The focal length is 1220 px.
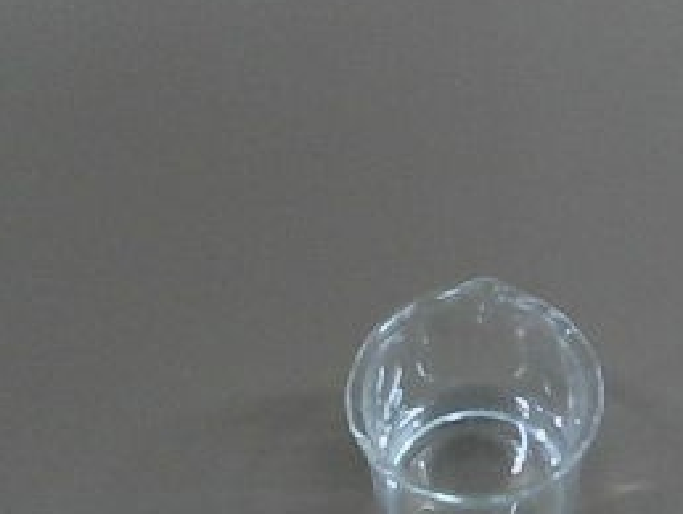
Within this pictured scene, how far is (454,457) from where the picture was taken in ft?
0.96

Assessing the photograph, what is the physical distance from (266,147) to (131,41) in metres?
0.06

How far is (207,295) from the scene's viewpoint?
12.97 inches

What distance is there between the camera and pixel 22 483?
30.2 centimetres

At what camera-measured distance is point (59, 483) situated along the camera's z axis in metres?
0.30

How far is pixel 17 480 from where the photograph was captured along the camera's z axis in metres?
0.30

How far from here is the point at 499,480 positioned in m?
0.29

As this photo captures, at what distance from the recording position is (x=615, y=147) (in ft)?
1.14

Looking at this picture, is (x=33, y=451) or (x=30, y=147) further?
(x=30, y=147)

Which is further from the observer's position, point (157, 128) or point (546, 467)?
point (157, 128)

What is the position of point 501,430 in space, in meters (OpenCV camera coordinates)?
(0.038, 0.041, 0.290)

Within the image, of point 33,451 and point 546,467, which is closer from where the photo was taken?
point 546,467

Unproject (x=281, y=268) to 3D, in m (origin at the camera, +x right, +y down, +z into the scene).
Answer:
(-0.015, 0.003, 0.333)

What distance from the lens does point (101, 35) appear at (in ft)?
1.27

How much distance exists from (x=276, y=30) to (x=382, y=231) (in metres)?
0.08

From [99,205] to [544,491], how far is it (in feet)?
0.52

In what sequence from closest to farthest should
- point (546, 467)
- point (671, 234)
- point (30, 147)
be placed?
1. point (546, 467)
2. point (671, 234)
3. point (30, 147)

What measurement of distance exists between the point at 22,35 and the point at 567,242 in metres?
0.17

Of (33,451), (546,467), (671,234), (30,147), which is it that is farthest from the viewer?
(30,147)

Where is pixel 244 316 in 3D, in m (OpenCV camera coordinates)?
(-0.025, 0.016, 0.325)

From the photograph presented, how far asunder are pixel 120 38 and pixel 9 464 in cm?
14.0

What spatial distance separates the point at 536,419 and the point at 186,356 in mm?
91

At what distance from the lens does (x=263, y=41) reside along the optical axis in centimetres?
38.1
